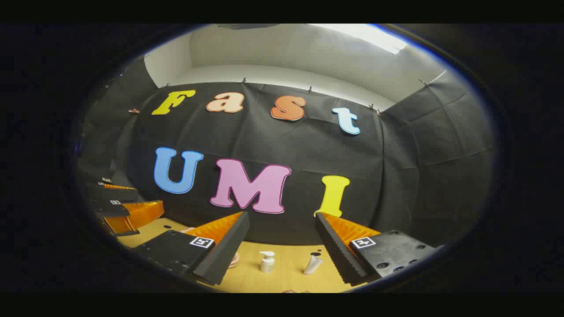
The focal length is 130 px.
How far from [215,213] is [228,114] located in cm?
58.8

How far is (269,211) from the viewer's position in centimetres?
60.6

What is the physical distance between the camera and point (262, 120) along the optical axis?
25.05 inches

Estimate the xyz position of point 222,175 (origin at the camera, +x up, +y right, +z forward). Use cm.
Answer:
(-3.6, -28.2, 58.2)

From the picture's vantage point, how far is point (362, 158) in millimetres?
688

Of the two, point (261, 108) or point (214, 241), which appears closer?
point (214, 241)

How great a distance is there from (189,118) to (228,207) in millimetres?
621

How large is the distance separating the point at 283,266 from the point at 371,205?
67.0 cm

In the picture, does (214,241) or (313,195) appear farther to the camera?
(313,195)

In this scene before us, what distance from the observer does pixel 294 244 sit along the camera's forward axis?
639 millimetres

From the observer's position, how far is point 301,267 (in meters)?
0.479

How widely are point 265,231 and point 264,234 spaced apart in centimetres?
2.5

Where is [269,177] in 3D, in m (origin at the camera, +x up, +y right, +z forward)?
(-0.044, -0.061, 0.609)

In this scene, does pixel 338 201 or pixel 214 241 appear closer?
pixel 214 241

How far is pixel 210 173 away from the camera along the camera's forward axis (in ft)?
1.904

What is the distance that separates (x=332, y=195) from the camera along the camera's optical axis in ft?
2.130

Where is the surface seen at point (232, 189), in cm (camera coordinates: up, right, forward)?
(-11.1, -23.3, 58.8)

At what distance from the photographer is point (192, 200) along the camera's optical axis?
0.562 m

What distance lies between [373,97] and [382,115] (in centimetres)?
54.6

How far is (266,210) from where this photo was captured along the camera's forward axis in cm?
60.3

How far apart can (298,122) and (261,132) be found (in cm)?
20.7
